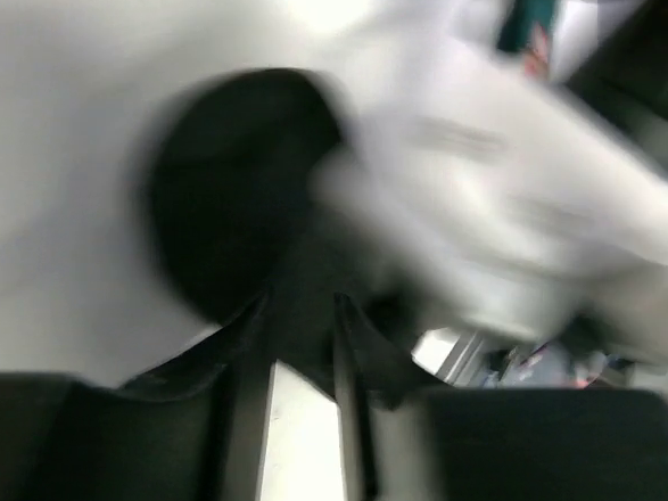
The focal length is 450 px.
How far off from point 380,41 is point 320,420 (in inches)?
7.47

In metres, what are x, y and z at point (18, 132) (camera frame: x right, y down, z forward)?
(-0.078, -0.029, 0.107)

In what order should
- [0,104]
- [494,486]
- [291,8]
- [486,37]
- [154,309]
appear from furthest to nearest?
[486,37] > [291,8] > [154,309] > [0,104] > [494,486]

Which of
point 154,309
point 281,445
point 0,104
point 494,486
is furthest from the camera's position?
point 281,445

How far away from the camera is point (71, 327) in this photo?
0.125m

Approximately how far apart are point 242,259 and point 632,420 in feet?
0.478

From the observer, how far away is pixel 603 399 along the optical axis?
1.29 inches

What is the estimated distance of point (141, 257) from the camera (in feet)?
0.453

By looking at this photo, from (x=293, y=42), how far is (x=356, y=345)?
0.125 m

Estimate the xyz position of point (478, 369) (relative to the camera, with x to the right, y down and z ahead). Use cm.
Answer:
(12.9, 10.6, 40.0)

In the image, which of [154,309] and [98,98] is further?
[154,309]

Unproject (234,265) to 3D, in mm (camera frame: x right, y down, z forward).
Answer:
(-37, 6, 164)

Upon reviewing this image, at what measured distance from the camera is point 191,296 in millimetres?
153

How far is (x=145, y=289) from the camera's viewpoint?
0.463 feet

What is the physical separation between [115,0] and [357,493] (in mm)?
133

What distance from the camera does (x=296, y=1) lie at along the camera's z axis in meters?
0.166

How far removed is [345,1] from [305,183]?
0.079 meters

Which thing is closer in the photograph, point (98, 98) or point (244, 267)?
point (98, 98)

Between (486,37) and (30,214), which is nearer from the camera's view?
(30,214)

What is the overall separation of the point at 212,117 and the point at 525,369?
473 mm

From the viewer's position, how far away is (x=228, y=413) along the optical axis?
0.079m

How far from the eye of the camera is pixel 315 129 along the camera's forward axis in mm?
183

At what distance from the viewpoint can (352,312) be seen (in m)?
0.120
